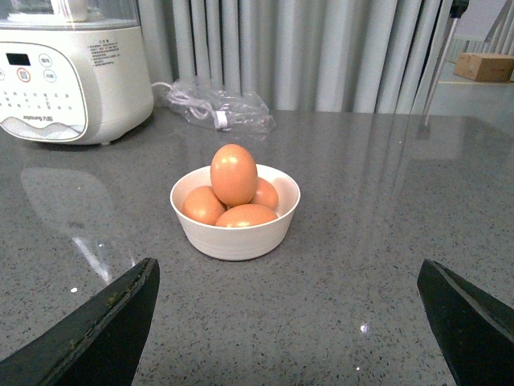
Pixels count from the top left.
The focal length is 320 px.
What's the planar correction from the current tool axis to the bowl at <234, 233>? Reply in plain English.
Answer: To line the gripper up with the bowl at <234, 233> in its own frame, it should move 2.6 cm left and 8.0 cm down.
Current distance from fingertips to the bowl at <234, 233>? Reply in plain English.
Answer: Right now, the bowl at <234, 233> is 15.1 cm from the gripper tips.
